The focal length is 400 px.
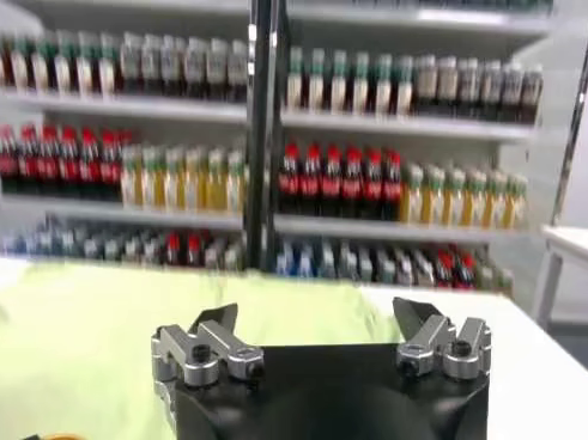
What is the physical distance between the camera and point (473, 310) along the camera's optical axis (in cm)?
44.6

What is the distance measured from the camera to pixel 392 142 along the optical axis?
4.303 feet

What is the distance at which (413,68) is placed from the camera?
1.140 metres

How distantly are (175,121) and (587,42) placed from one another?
1252 mm

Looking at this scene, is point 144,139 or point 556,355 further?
point 144,139

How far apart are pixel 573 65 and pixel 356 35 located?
65.1cm

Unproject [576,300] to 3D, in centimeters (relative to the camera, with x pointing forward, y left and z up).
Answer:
(200.1, -147.8, -42.2)

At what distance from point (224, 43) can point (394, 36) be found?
52.4 cm

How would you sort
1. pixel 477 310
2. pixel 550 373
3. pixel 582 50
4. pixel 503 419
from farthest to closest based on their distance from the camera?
pixel 582 50 > pixel 477 310 > pixel 550 373 > pixel 503 419

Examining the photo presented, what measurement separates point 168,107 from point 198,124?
19.9cm

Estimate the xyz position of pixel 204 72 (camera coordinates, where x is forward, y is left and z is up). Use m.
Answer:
(1.159, 0.258, 0.426)

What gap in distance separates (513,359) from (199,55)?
1091mm

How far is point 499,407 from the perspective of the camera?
0.315 m

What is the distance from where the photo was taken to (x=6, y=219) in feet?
4.800

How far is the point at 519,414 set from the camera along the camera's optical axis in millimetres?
310

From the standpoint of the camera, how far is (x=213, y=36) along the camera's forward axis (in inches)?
48.69

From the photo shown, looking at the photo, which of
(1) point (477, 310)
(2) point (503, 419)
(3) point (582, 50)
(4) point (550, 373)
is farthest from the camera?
(3) point (582, 50)

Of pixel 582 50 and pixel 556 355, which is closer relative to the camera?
pixel 556 355

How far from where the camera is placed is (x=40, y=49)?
43.75 inches

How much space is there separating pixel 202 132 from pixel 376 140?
1.875 feet

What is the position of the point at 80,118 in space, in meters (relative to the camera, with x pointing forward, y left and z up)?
(1.305, 0.687, 0.326)

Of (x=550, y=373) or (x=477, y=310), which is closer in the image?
(x=550, y=373)

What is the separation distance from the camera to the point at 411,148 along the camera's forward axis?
131.5 cm
